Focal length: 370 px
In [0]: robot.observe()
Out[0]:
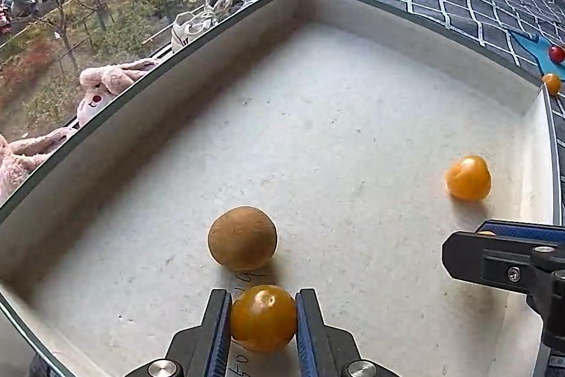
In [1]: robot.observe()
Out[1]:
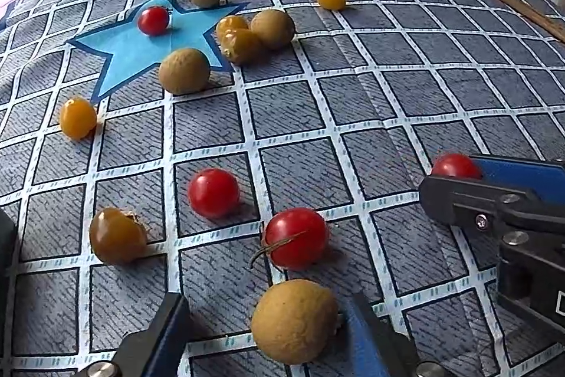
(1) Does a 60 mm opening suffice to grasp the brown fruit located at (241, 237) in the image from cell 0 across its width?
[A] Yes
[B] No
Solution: [A] Yes
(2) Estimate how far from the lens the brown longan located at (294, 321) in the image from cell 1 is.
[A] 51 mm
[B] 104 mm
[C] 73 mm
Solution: [B] 104 mm
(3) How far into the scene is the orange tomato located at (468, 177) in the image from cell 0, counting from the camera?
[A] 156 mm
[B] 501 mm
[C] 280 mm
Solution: [A] 156 mm
